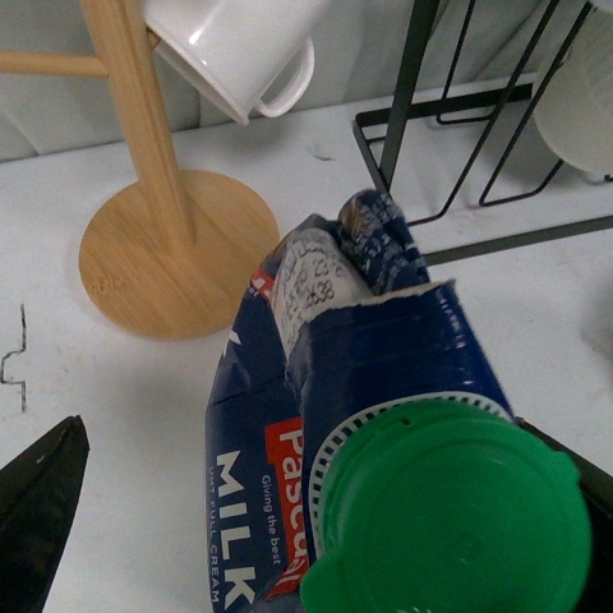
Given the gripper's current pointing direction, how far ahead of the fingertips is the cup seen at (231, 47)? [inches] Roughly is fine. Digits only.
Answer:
6
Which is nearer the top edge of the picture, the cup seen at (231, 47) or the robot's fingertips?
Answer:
the cup seen at (231, 47)
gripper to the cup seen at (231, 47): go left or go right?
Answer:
left
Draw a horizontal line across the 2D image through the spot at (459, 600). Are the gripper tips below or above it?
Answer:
above
